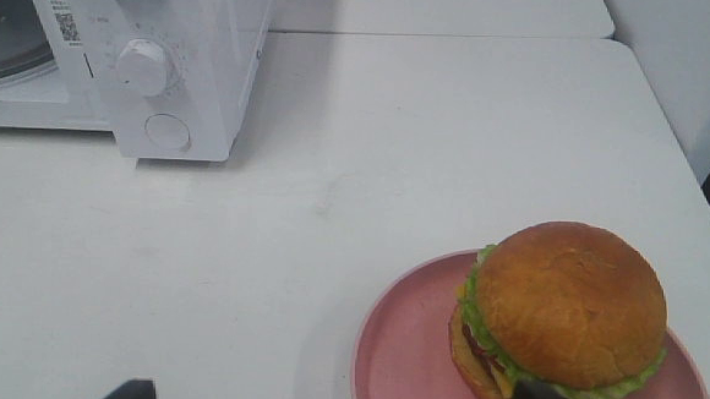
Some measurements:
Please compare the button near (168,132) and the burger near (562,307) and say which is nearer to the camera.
The burger
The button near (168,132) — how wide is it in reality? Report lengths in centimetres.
Approx. 3.6 cm
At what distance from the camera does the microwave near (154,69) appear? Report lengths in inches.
Approx. 17.2 in
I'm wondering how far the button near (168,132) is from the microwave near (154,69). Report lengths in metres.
Approx. 0.070 m
